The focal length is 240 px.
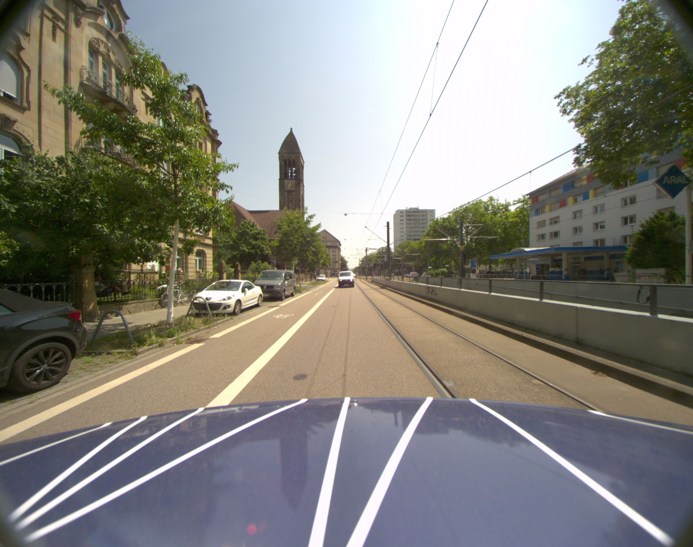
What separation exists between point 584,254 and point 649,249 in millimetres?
25697

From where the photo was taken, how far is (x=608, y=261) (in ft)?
125

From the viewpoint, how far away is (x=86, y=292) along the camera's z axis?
7.95m

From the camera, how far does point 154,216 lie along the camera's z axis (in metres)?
5.85

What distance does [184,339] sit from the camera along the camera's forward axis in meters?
6.49

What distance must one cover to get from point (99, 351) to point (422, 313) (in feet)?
32.0

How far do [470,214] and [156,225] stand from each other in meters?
70.4

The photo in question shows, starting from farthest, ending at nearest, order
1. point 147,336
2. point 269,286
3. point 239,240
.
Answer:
point 239,240 → point 269,286 → point 147,336

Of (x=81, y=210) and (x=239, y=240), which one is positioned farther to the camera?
(x=239, y=240)

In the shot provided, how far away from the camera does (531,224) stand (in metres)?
54.4

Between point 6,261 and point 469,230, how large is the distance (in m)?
71.7

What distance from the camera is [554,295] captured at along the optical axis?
14.4 metres

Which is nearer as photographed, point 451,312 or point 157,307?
point 451,312

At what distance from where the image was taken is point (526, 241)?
209 feet

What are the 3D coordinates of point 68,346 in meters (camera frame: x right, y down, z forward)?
(-4.39, 1.10, 3.83)

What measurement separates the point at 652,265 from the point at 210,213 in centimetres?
3247

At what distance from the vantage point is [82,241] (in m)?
8.07

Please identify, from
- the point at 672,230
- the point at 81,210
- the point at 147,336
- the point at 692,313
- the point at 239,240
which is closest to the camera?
the point at 147,336

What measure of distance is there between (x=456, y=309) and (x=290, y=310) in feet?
24.1

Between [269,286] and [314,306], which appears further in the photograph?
[269,286]

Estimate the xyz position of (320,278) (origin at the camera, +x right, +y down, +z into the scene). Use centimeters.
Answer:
(-503, 46, 4549)

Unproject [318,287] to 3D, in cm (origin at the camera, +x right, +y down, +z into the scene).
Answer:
(-378, 146, 3123)

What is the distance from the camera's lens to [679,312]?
894 cm
